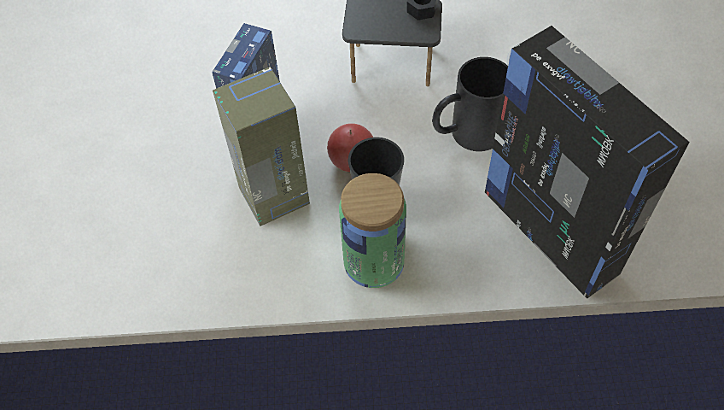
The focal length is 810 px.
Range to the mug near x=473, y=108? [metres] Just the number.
1.045

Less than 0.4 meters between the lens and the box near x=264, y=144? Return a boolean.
false

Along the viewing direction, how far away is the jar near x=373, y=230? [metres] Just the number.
0.889

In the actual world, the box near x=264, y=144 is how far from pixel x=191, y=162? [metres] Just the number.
0.225

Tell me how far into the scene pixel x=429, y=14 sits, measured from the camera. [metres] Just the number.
1.119

